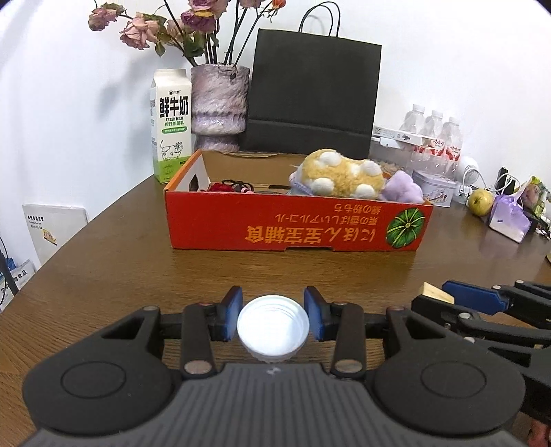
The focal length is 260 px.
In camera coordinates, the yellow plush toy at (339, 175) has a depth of 281 millimetres.
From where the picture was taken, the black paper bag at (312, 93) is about 448 millimetres away.
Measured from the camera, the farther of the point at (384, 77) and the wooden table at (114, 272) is the point at (384, 77).
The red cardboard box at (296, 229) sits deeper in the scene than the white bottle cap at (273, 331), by 162 millimetres.
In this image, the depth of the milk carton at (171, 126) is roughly 436 millimetres.
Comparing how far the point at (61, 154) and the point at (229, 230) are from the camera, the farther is the point at (61, 154).
